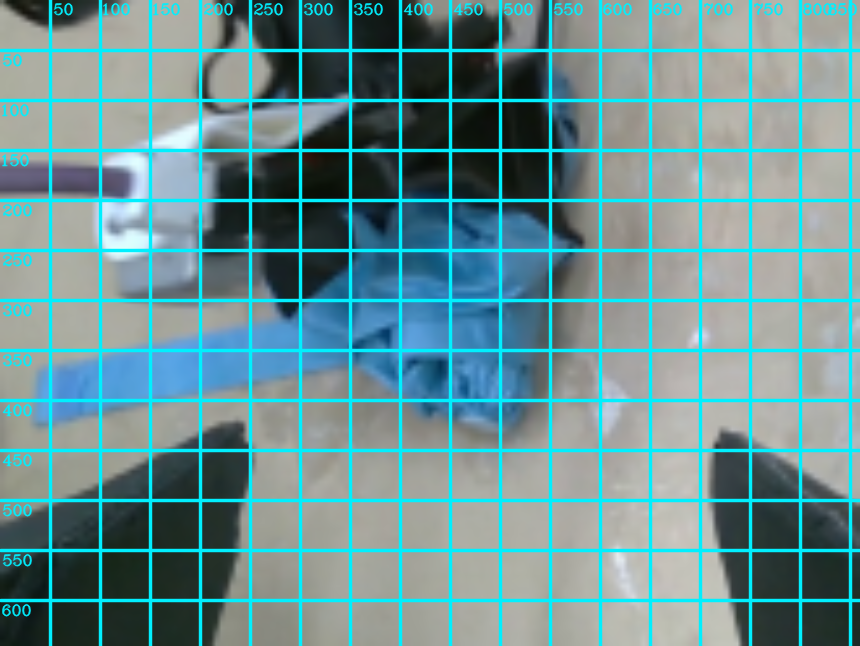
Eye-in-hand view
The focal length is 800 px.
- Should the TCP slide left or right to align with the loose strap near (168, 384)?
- The answer is left.
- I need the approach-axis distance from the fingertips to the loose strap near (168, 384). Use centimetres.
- It's 16.1 cm.
